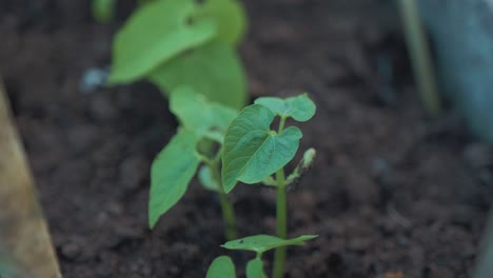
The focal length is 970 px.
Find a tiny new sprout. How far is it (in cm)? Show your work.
Position in the image: (192, 155)
Endpoints: (153, 226), (201, 95)
Apparent size = sqrt((201 - 153)**2 + (226 - 95)**2) = 140 px
True size ~ 7.3 cm
Depth = focal length * true size / apparent size = 970 * 7.3 / 140 = 50.6 cm
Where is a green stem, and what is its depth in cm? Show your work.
Position in the image: (224, 205)
Endpoints: (215, 160), (233, 239)
Apparent size = sqrt((233 - 215)**2 + (239 - 160)**2) = 81 px
True size ~ 4.5 cm
Depth = focal length * true size / apparent size = 970 * 4.5 / 81 = 53.9 cm
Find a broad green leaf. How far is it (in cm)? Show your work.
Position in the image: (205, 74)
Endpoints: (151, 72), (245, 80)
Apparent size = sqrt((245 - 151)**2 + (80 - 72)**2) = 94 px
True size ~ 6.2 cm
Depth = focal length * true size / apparent size = 970 * 6.2 / 94 = 64.0 cm
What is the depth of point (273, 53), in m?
0.707
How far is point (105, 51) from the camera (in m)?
0.696
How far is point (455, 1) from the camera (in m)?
0.648
